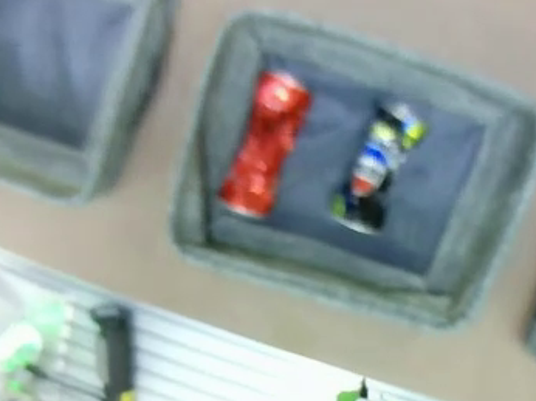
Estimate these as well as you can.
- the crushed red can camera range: 457 mm.
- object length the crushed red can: 125 mm.
